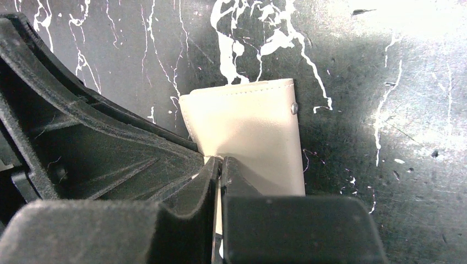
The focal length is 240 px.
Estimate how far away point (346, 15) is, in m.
0.113
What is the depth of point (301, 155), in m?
0.146
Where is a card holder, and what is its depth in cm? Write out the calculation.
Pixel: (248, 133)
Endpoints: (198, 147), (299, 136)
Size in the image = √((299 − 198)² + (147 − 136)²) = 102 px
Real size ≈ 6.4 cm
Distance = focal length × real size / size in the image = 240 × 6.4 / 102 = 15.1 cm
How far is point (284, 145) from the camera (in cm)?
13.6
